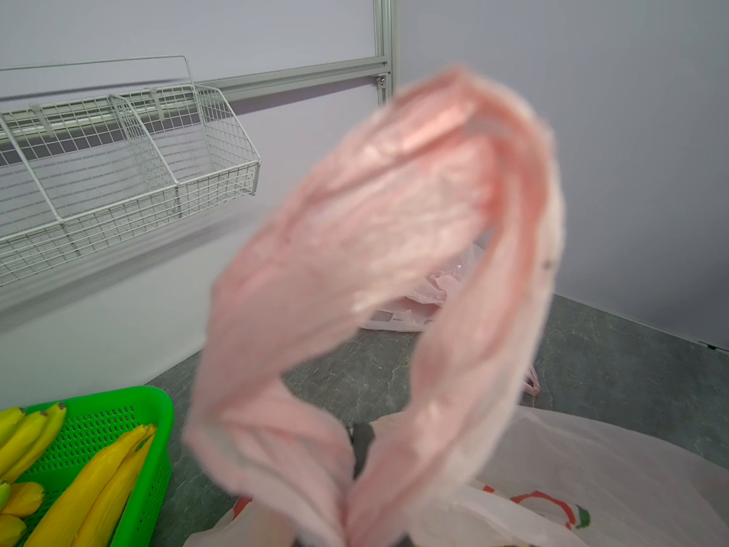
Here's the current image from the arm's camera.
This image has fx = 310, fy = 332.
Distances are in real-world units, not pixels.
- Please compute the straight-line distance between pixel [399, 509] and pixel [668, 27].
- 66.4 centimetres
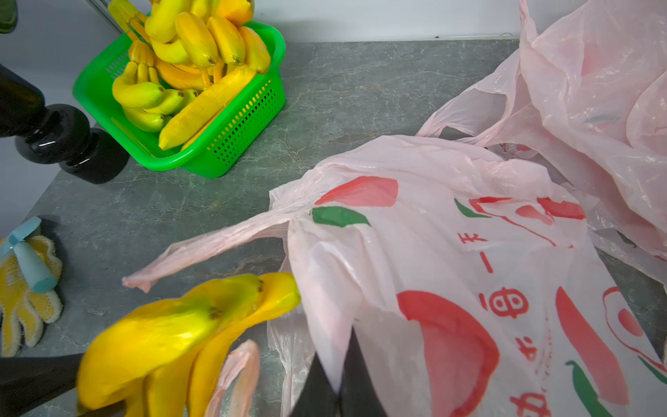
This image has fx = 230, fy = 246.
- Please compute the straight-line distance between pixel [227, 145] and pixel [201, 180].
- 9.3 centimetres
